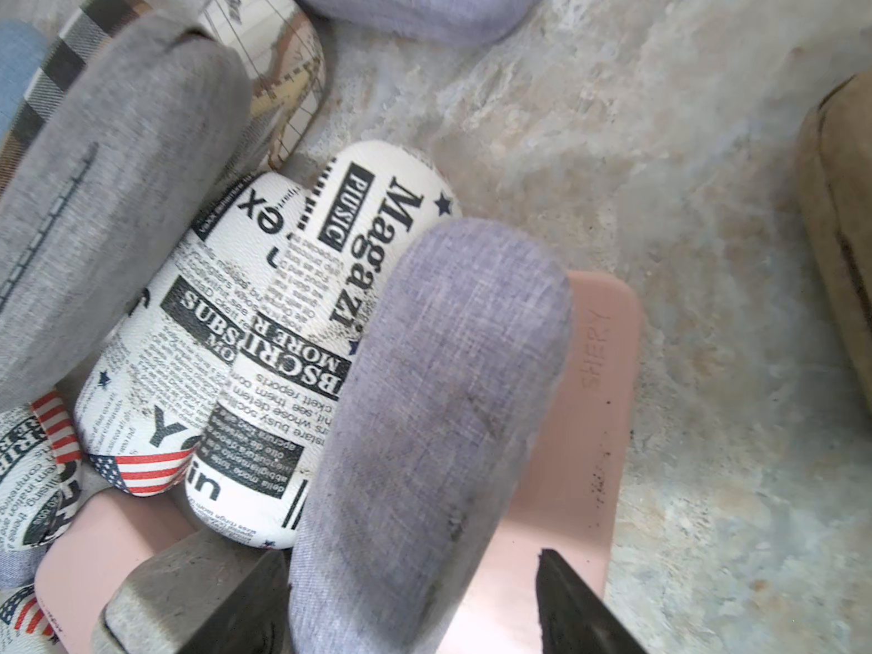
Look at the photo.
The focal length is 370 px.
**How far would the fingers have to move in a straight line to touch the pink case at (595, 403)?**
75 millimetres

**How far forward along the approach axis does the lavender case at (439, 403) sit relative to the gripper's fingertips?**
19 millimetres

